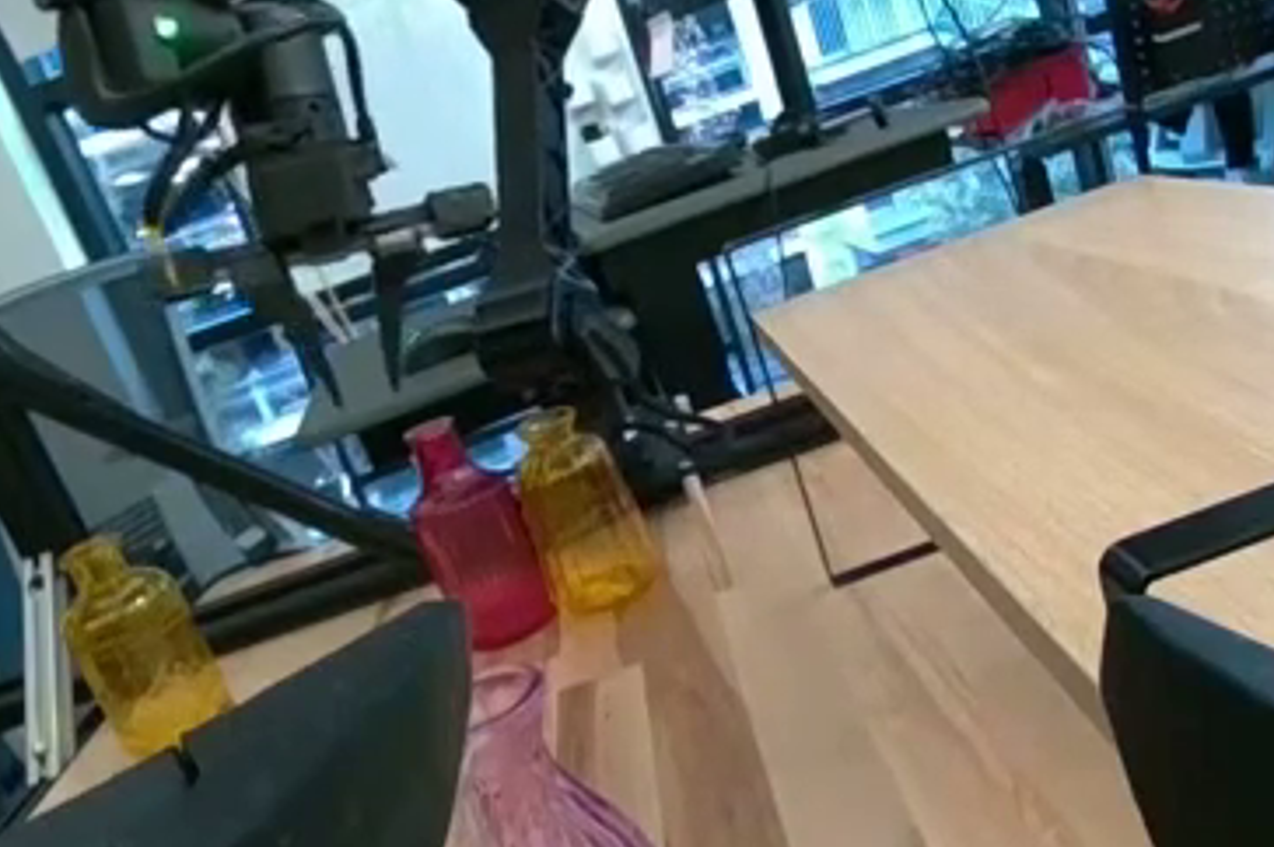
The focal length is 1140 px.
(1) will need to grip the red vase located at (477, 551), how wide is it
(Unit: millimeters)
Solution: approximately 61 millimeters
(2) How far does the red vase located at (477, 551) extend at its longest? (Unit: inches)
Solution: approximately 5.2 inches
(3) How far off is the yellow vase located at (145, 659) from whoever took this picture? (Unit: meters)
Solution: approximately 0.626 meters
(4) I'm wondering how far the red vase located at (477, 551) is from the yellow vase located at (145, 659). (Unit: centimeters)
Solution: approximately 19.2 centimeters
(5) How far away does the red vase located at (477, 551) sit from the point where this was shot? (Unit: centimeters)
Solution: approximately 64.1 centimeters
